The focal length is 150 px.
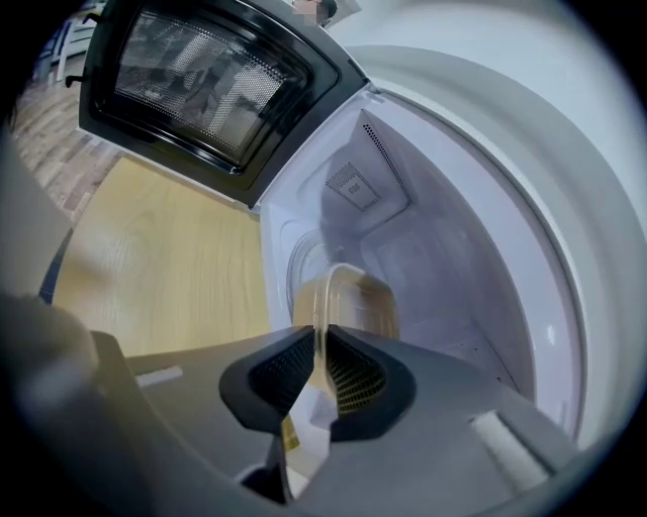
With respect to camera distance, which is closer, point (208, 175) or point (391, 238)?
point (208, 175)

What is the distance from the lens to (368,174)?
0.250 metres

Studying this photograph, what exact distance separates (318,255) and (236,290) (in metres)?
0.131

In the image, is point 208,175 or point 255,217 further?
point 255,217

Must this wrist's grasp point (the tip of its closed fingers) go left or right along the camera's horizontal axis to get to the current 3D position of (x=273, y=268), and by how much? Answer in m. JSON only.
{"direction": "left", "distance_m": 0.056}

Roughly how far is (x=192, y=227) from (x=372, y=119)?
252 millimetres

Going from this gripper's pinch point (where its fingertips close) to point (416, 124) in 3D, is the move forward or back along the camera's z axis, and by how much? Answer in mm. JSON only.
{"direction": "back", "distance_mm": 22}

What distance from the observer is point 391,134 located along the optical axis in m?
0.113

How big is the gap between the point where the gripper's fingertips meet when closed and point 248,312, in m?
0.113

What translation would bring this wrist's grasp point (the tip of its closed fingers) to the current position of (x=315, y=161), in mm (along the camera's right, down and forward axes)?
(-4, -175, 72)

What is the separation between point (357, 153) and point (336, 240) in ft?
0.544

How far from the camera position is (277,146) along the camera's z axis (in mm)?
160

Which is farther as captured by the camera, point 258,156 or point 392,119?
point 258,156

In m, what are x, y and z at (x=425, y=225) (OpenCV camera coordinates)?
(0.231, -0.068, 0.308)

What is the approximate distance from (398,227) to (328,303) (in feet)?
1.027

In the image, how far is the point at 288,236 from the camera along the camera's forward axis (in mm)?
223

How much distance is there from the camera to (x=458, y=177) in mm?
66

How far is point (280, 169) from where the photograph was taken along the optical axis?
185 millimetres

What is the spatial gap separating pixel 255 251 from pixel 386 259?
0.297 metres

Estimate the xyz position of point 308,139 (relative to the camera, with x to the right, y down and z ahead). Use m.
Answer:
(-0.018, -0.138, 0.157)

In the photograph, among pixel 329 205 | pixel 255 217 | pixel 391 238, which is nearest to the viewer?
pixel 255 217

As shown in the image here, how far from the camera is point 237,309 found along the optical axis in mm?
165

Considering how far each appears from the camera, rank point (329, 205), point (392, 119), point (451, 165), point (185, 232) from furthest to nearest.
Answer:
point (329, 205)
point (185, 232)
point (392, 119)
point (451, 165)

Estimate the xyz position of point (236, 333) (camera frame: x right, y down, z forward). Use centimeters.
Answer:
(-10.2, 9.1, 15.1)

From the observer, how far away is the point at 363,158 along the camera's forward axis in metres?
0.208

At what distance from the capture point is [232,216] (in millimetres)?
214

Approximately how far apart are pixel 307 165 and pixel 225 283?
0.183 meters
